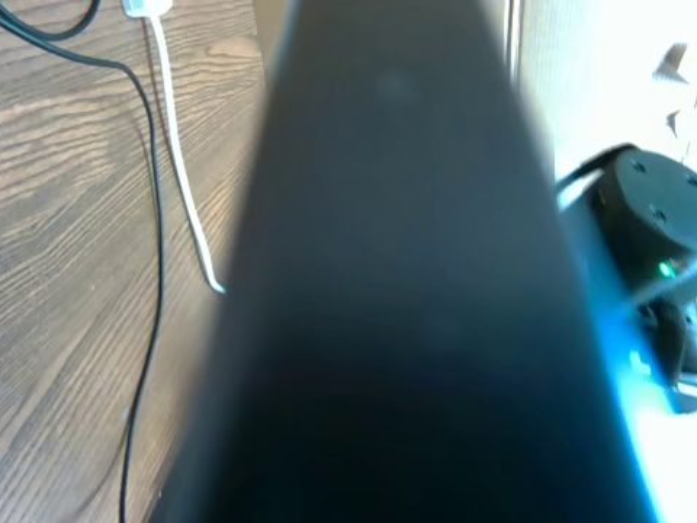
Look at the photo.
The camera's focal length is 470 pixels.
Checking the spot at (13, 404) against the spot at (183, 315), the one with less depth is the spot at (13, 404).
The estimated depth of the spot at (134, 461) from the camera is 41.1 centimeters.
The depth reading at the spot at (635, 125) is 87.4 centimeters.
